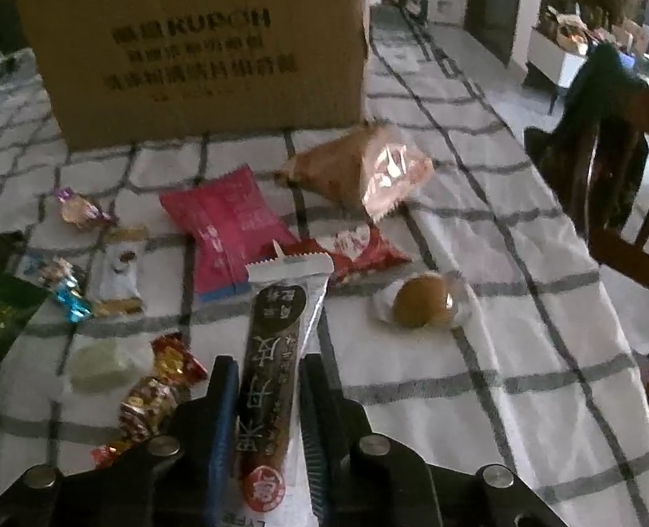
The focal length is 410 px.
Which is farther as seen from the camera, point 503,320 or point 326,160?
point 326,160

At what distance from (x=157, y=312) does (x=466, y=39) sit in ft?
10.770

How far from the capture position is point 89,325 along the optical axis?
17.1cm

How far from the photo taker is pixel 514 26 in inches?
87.17

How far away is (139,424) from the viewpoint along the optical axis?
127 millimetres

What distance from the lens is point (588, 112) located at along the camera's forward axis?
32.5 centimetres

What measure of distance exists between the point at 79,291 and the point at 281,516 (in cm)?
15.1

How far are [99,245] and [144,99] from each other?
11.4 cm

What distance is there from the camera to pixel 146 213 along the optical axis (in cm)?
22.4

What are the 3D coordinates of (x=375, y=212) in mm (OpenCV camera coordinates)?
(25, -24, 195)

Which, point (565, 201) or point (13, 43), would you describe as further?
point (13, 43)

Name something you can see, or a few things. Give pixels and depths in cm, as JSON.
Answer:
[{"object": "tan bag", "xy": [354, 176], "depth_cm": 20.0}, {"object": "pink packet", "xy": [228, 230], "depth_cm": 18.7}, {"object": "large cardboard box", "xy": [194, 36], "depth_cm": 22.0}, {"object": "wrapped brown egg", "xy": [422, 303], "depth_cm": 17.4}, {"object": "red packet", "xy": [354, 250], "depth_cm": 18.5}]

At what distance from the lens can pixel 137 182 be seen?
0.804ft

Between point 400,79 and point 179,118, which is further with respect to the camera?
point 400,79

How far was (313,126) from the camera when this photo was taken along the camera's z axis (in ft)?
0.935

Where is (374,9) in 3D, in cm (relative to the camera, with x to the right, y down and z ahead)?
(8.5, -37.0, 52.3)

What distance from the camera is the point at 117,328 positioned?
17.1 cm

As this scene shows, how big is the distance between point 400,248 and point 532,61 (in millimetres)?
2417
